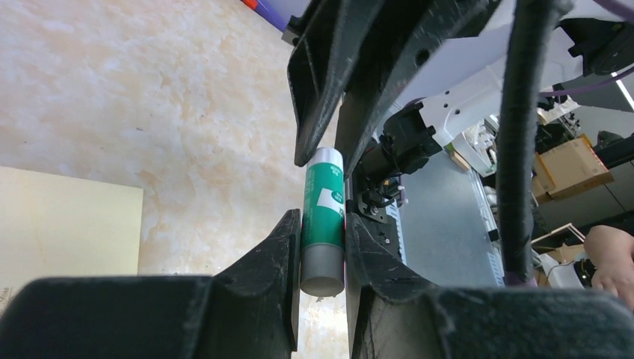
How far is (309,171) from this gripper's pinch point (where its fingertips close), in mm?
26

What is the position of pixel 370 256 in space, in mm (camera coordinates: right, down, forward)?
(14, 22, 92)

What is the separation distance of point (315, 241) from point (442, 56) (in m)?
0.748

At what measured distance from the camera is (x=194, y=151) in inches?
14.69

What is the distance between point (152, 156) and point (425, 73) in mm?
663

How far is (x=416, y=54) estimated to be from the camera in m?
0.175

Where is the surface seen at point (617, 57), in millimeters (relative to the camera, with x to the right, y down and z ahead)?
(340, -140, 369)

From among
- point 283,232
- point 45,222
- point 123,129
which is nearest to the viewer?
point 283,232

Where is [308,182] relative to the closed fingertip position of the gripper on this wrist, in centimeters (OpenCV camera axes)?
(-0.7, -1.8, 0.5)

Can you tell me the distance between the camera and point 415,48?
0.169 m

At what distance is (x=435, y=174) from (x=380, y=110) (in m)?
0.683

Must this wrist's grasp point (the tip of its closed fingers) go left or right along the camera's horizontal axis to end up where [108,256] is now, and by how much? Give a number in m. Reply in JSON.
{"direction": "left", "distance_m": 0.178}

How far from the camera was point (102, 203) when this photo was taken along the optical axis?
282 millimetres

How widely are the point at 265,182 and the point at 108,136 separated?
180 mm

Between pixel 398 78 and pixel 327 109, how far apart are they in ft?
0.142

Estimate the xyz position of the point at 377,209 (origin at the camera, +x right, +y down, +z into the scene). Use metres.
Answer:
(0.093, 0.050, 0.548)

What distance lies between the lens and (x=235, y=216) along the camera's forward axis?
36.9cm

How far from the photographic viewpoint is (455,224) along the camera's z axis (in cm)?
74.6

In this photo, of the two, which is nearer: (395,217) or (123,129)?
(123,129)

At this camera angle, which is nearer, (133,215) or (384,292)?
(384,292)

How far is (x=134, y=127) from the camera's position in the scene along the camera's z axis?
1.104 feet

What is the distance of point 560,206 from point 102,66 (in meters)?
4.718

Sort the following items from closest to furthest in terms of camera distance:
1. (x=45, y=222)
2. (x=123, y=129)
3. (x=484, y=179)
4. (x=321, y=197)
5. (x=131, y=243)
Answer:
1. (x=321, y=197)
2. (x=45, y=222)
3. (x=131, y=243)
4. (x=123, y=129)
5. (x=484, y=179)

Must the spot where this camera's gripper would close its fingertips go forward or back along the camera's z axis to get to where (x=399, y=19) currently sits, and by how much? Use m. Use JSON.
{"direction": "forward", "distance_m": 0.025}

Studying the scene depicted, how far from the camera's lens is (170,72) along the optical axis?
1.326 ft

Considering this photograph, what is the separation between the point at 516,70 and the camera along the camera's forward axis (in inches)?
2.77

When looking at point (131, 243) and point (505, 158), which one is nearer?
point (505, 158)
